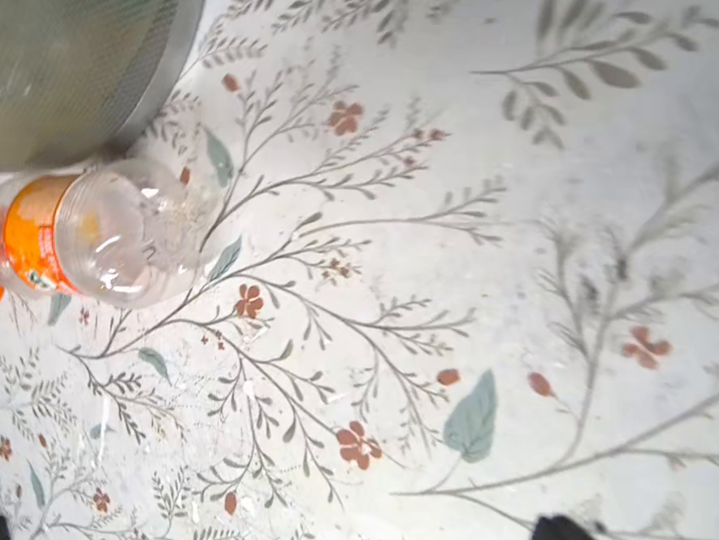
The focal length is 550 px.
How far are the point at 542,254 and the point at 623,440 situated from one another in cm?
5.9

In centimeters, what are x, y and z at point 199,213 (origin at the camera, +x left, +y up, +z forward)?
(8.1, 2.7, 26.1)

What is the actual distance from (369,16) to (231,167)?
0.088 m

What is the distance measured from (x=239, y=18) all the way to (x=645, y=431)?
21.7 centimetres

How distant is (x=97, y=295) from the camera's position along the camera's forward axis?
0.773 ft

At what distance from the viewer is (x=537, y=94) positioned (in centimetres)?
19.3

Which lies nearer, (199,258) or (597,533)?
(597,533)

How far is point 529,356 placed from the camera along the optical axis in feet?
0.662

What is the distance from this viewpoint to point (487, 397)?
8.23 inches

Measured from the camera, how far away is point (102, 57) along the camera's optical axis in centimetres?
22.0

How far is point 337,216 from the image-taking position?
0.229 meters

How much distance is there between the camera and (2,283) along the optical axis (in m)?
0.254

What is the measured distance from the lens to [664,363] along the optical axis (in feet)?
0.608

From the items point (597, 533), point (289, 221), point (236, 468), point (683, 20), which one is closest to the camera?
point (683, 20)

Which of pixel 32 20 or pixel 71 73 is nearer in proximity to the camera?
pixel 32 20

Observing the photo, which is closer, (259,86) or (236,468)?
(259,86)

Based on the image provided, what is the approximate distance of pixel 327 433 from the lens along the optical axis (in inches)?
9.43

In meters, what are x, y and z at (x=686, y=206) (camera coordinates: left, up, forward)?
(-0.094, 0.019, 0.179)

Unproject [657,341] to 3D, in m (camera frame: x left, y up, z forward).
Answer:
(-0.088, -0.019, 0.186)

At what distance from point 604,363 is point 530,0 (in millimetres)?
114

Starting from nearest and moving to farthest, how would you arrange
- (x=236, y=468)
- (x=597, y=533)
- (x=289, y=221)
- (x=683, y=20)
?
(x=683, y=20), (x=597, y=533), (x=289, y=221), (x=236, y=468)

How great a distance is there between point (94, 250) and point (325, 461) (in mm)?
132

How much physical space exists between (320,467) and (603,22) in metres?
0.189
